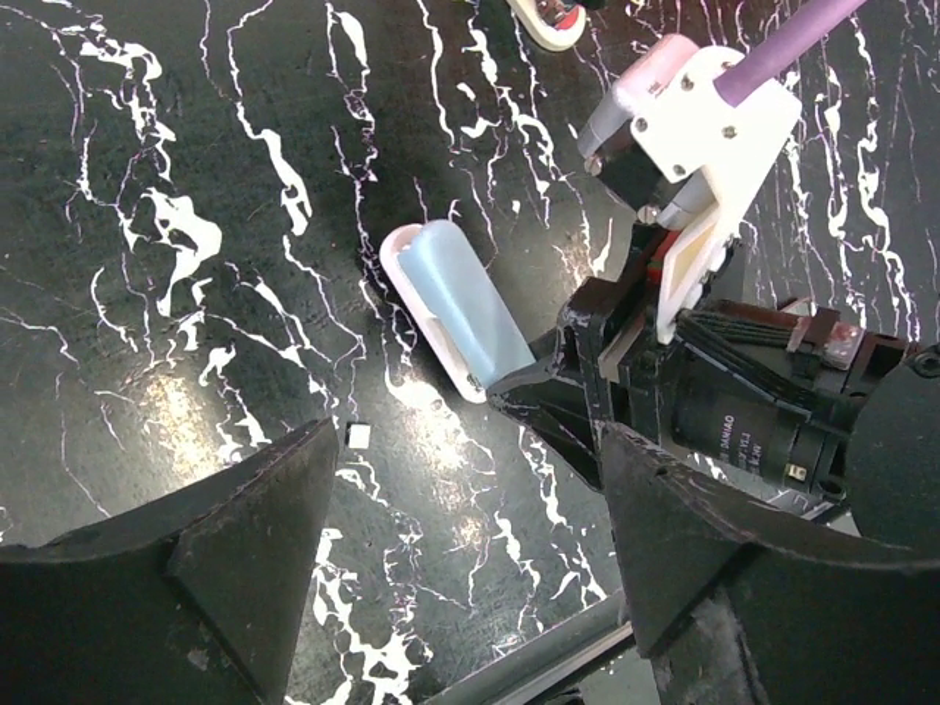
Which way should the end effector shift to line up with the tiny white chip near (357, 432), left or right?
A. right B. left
B
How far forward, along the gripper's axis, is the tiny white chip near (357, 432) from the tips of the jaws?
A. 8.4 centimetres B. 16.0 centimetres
A
